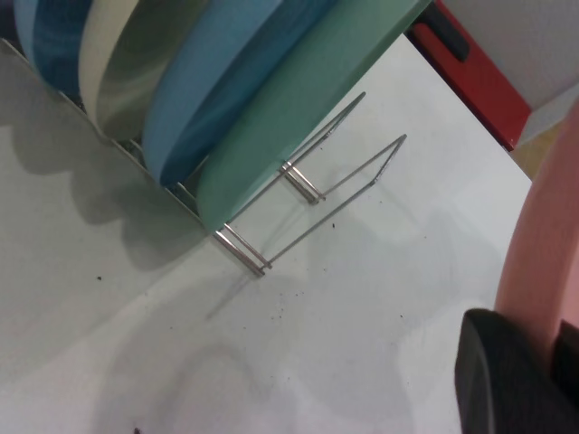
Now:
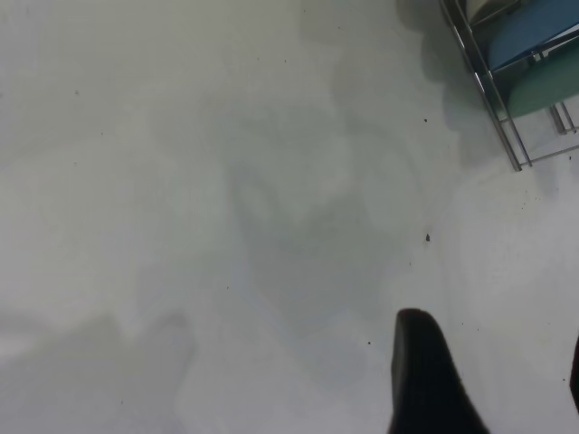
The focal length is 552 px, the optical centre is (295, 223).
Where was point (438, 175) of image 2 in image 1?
[137, 338]
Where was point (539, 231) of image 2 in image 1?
[311, 332]
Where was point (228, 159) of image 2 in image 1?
out of view
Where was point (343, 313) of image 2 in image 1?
out of view
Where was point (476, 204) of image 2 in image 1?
[208, 346]
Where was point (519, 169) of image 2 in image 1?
[262, 273]
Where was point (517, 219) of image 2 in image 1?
[276, 332]
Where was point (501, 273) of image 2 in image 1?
[268, 415]
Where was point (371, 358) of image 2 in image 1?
out of view
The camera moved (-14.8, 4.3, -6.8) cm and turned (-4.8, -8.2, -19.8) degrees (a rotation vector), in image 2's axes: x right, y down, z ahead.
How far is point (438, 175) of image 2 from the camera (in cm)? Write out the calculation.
Match in image 1: (137, 338)
Lens distortion: small
Without the rotation = (137, 338) rotated by (4.8, 8.2, 19.8) degrees = (199, 244)
Shift in x = 199 - 438 = -239 px
Pixels from centre = 199 - 295 = -96 px
Depth = (focal length * move right - pixels from centre * move ahead) / shift = (552 * (-14.8) - (-96) * (-6.8)) / (-239) = (-8169.6 - 652.8) / (-239) = -8822.4 / (-239) = 36.9 cm
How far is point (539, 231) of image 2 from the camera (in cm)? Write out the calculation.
Match in image 1: (311, 332)
Lens distortion: small
Without the rotation = (311, 332) rotated by (4.8, 8.2, 19.8) degrees = (359, 299)
Shift in x = 359 - 539 = -180 px
Pixels from centre = 359 - 295 = 64 px
Depth = (focal length * move right - pixels from centre * move ahead) / shift = (552 * (-14.8) - 64 * (-6.8)) / (-180) = (-8169.6 - (-435.2)) / (-180) = -7734.4 / (-180) = 43.0 cm
